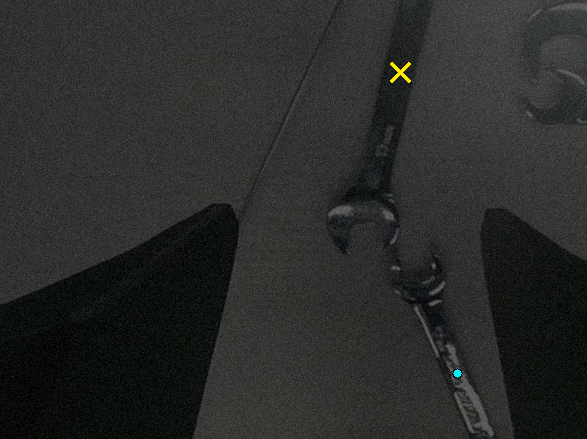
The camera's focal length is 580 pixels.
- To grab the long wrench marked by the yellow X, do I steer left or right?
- Right.
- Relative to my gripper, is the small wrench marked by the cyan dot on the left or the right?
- Right.
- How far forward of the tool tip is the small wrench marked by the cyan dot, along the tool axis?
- 0.005 m.
